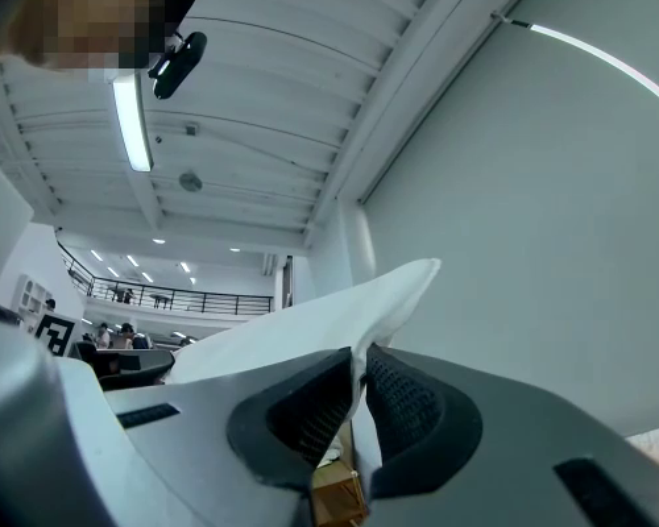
The surface at column 542, row 301 from the surface at column 355, row 274, distance, in millimeters?
They're about 1085 millimetres apart.
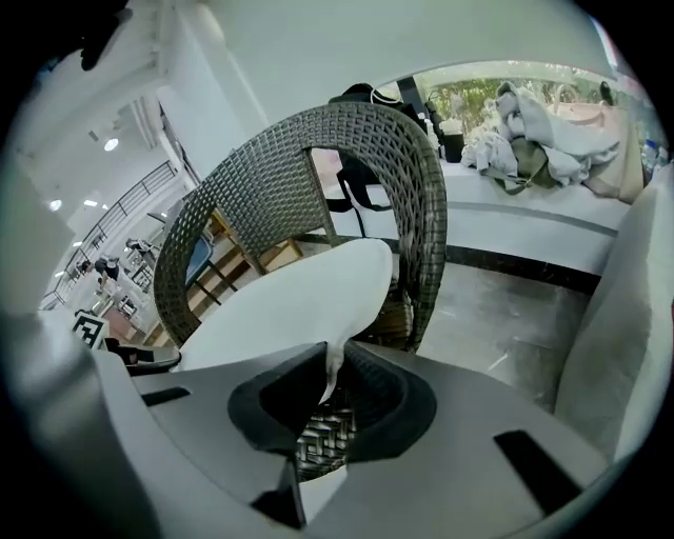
The surface at column 234, row 270 from the surface at column 434, row 330, distance, in millimeters?
They're about 1580 millimetres apart.
